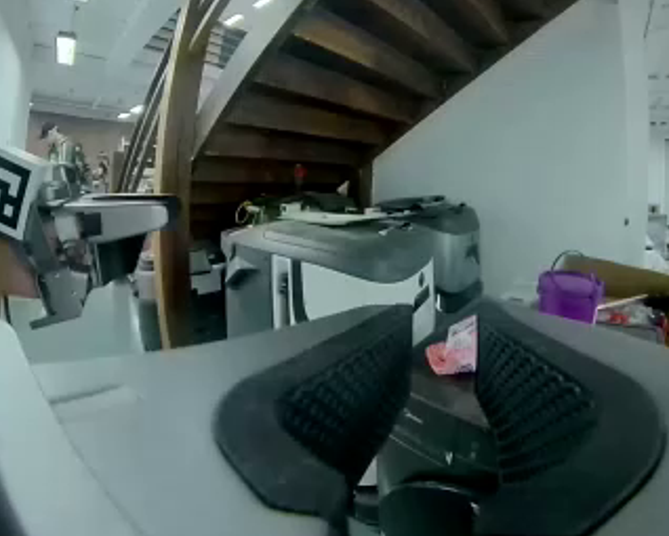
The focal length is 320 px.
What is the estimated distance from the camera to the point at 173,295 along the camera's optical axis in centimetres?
172.0

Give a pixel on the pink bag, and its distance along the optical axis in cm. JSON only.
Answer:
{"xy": [449, 352], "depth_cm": 65.6}

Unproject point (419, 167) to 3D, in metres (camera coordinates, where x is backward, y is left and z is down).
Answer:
(-2.002, -0.550, -0.659)

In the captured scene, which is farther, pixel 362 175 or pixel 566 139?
pixel 362 175

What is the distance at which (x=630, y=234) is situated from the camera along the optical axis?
1332 mm

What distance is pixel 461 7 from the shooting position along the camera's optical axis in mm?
1006

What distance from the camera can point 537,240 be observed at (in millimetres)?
1575

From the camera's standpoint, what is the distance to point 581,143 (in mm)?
1235

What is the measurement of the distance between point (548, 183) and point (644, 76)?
1.312m

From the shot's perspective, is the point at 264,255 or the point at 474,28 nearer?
the point at 264,255

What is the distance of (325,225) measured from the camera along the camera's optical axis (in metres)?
1.097

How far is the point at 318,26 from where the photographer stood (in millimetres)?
1009

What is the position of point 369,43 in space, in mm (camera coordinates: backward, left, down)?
(-1191, -98, -988)

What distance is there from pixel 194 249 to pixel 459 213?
1570 millimetres

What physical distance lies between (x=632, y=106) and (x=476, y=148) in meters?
0.990

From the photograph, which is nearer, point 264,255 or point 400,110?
point 264,255

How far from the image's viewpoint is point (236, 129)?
1.628m

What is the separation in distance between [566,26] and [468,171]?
3.546 ft
